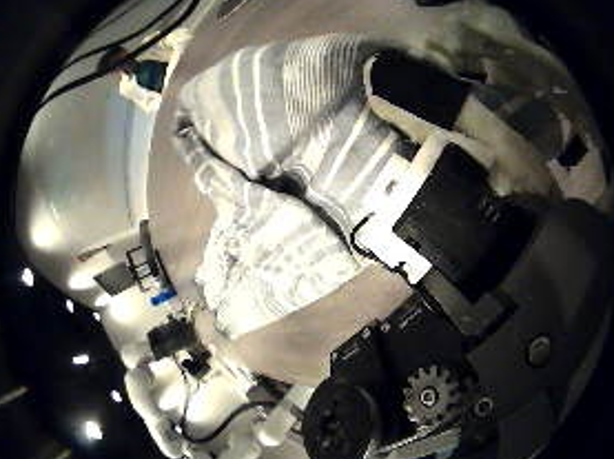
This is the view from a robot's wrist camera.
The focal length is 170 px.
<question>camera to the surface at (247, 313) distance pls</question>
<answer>36.5 centimetres</answer>
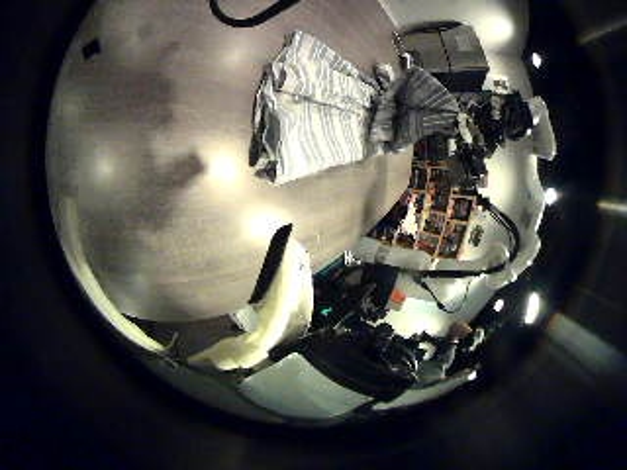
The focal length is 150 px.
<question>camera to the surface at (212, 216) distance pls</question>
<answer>15.2 centimetres</answer>
